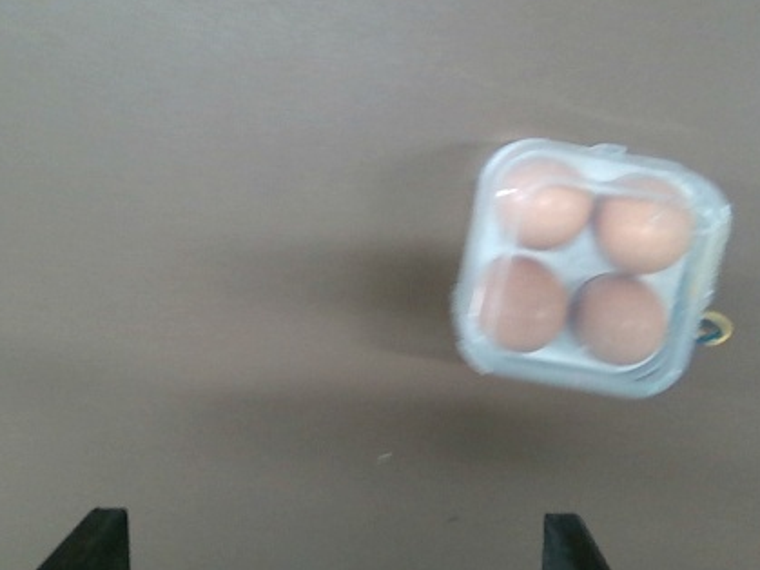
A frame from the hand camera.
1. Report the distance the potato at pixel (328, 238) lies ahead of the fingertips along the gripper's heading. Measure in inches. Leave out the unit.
Not in the image
2. Where in the image can you see a small orange-brown egg?
(623, 320)
